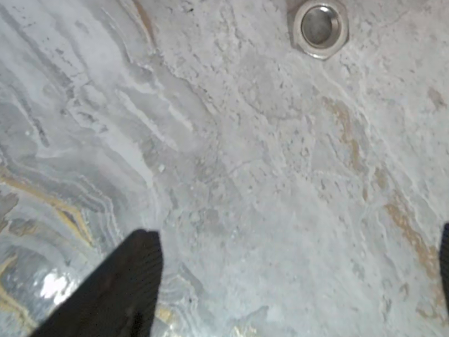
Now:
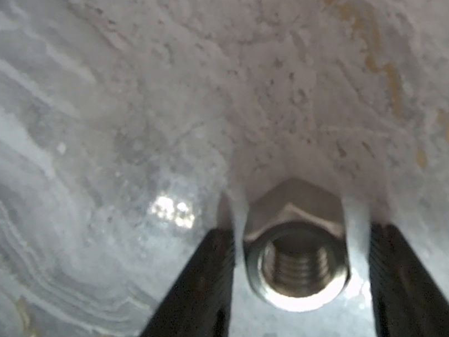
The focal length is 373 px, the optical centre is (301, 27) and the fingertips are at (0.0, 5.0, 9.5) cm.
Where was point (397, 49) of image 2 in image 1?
[358, 132]
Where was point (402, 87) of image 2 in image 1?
[359, 153]
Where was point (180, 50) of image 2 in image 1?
[245, 118]
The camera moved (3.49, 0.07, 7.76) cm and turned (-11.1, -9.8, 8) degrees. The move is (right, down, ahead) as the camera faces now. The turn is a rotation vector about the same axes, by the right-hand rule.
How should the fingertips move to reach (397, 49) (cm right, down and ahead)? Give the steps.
Match in image 1: (358, 132)
Lens distortion: small
Without the rotation = (358, 132) rotated by (11.1, 9.8, -8) degrees = (432, 47)
Disparity in x = 432 - 397 = 35 px
Pixels from centre = 432 - 301 = 131 px
Depth = (focal length × move right - pixels from centre × move ahead) / disparity = (373 × 3.49 - 131 × 7.76) / 35 = (1301.77 - 1016.56) / 35 = 285.21 / 35 = 8.1 cm
Right of the camera = (x - centre x) × depth / focal length = (397 - 301) × 8.1 / 373 = 2.1 cm
Down from the camera = (y - centre y) × depth / focal length = (49 - 27) × 8.1 / 373 = 0.5 cm
Offset = (right, down, depth) - fingertips = (2.1, 0.5, 8.1) - (0.0, 5.0, 9.5) = (2.1, -4.5, -1.4) cm
If I closed now, would that point be between the fingertips? no
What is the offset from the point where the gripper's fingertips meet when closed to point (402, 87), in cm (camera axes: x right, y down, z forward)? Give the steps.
Match in image 1: (359, 153)
Lens distortion: small
Without the rotation = (359, 153) rotated by (11.1, 9.8, -8) degrees = (435, 67)
Disparity in x = 435 - 402 = 33 px
Pixels from centre = 435 - 301 = 134 px
Depth = (focal length × move right - pixels from centre × move ahead) / disparity = (373 × 3.49 - 134 × 7.76) / 33 = (1301.77 - 1039.84) / 33 = 261.93 / 33 = 7.9 cm
Right of the camera = (x - centre x) × depth / focal length = (402 - 301) × 7.9 / 373 = 2.1 cm
Down from the camera = (y - centre y) × depth / focal length = (87 - 27) × 7.9 / 373 = 1.3 cm
Offset = (right, down, depth) - fingertips = (2.1, 1.3, 7.9) - (0.0, 5.0, 9.5) = (2.1, -3.7, -1.6) cm
If I closed now, would that point be between the fingertips? no
